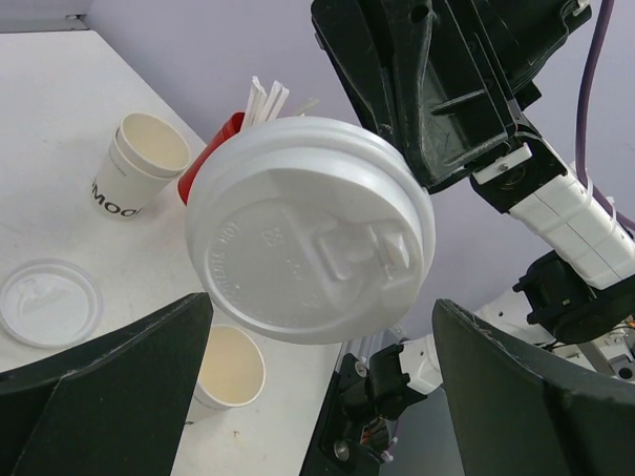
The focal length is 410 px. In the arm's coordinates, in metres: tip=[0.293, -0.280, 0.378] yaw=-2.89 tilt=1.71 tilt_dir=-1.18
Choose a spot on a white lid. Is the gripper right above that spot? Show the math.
White lid: pixel (311, 239)
Where the gripper would land: (319, 304)
Offset right in the picture ≈ -0.022 m
Offset up in the picture ≈ -0.003 m
Picture right, in the arm's axes = (cos(yaw), sin(yaw)) = (cos(-2.89), sin(-2.89)) = (-0.969, -0.249)
Picture up, in the arm's axes = (-sin(yaw), cos(yaw)) = (0.249, -0.969)
Move = offset right * picture right + offset up * picture up = -0.022 * (-0.969, -0.249) + (-0.003) * (0.249, -0.969) = (0.021, 0.008) m
Goal = tip + move = (0.293, -0.280) + (0.021, 0.008) = (0.314, -0.272) m
Distance to move = sqrt(0.021^2 + 0.008^2) = 0.022 m
Lined up (within 0.02 m)? 0.022 >= 0.02, so no
